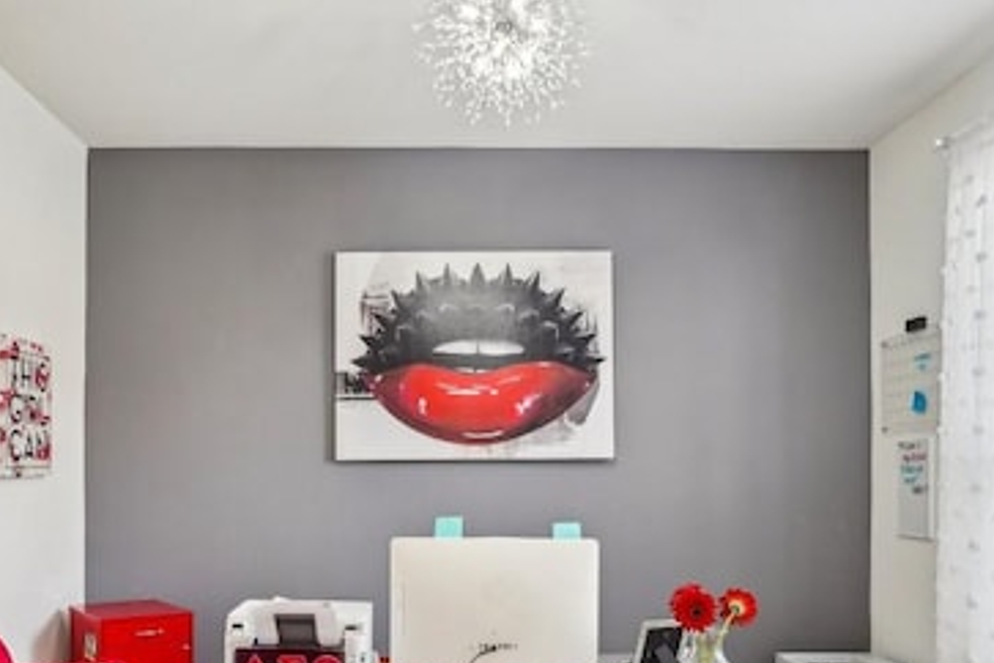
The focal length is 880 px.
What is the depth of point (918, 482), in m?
3.437
